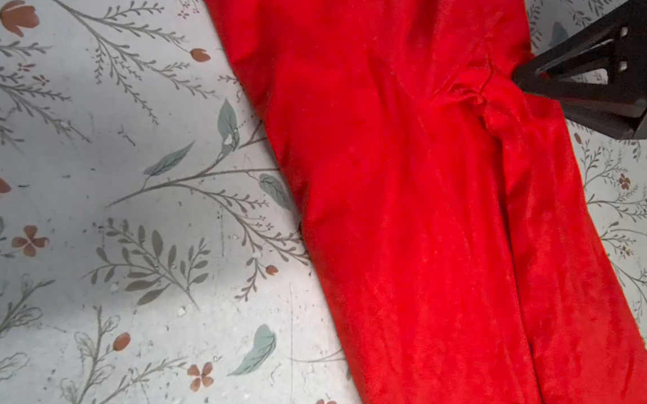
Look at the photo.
Prompt: Of the surface at [157, 30] and the surface at [436, 278], which one is farther from the camera?
Response: The surface at [436, 278]

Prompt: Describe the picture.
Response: A red piece of fabric, possibly a garment, lies on a pale surface printed with leaves and flowers, with a black gripper finger at the upper right.

Prompt: Which is closest to the camera between the surface at [565, 173] and the surface at [132, 236]?
Response: The surface at [132, 236]

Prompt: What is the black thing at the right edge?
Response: It looks like a finger of the gripper.

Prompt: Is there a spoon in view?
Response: No, there isn't one.

Prompt: I want to know how far the red cloth at pixel [415, 168] is from the camera. Give it in mm. Roughly is fine.
Response: 235mm

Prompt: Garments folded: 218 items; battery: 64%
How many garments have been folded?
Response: 218 items have been folded.

